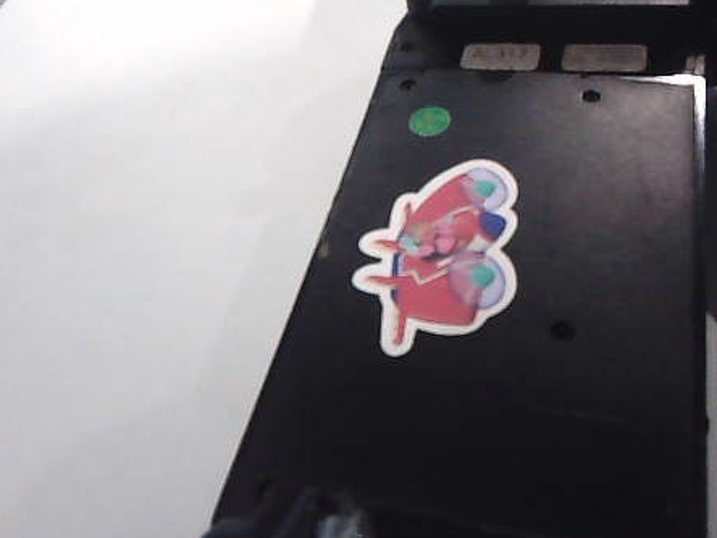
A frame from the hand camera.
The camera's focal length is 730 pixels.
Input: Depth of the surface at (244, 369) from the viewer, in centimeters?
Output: About 17.3 cm.
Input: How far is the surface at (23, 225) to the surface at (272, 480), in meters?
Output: About 0.115 m.
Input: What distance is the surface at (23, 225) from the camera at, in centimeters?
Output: About 20.1 cm.
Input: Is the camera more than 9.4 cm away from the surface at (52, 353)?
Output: Yes.
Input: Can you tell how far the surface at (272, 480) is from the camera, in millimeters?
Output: About 128 mm.
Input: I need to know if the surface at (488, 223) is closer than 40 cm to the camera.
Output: Yes.
